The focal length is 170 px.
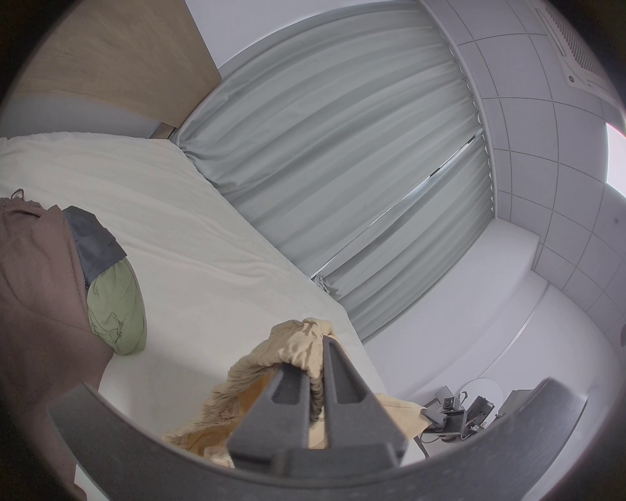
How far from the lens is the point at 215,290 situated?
0.418 m

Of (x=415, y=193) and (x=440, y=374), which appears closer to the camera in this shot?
(x=415, y=193)

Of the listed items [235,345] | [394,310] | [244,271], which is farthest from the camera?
[394,310]

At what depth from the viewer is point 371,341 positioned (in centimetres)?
199.6

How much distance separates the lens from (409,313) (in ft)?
6.319

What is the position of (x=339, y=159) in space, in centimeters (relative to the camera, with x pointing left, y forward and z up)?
(-17.9, 103.9, 61.3)

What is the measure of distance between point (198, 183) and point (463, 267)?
2.869 metres

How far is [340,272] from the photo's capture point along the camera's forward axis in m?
1.477

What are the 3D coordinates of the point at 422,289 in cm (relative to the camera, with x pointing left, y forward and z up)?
(-134.3, 184.0, -47.2)

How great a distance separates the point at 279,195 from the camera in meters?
1.076

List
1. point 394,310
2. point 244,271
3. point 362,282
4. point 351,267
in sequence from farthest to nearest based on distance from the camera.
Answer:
point 394,310 → point 362,282 → point 351,267 → point 244,271

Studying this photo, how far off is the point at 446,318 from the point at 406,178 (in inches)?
69.01

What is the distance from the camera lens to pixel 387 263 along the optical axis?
5.065 feet

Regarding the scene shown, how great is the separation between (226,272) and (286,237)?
0.736m

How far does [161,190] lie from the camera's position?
0.435 metres

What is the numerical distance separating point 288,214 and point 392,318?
6.092 feet

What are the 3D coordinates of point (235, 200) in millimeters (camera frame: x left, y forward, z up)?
(508, 1026, 328)

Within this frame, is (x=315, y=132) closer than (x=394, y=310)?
Yes

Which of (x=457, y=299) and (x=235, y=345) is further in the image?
(x=457, y=299)

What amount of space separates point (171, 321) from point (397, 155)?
154.2 centimetres

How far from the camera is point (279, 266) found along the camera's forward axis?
38.85 inches

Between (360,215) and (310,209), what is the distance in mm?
395

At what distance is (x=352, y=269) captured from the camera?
1454 mm
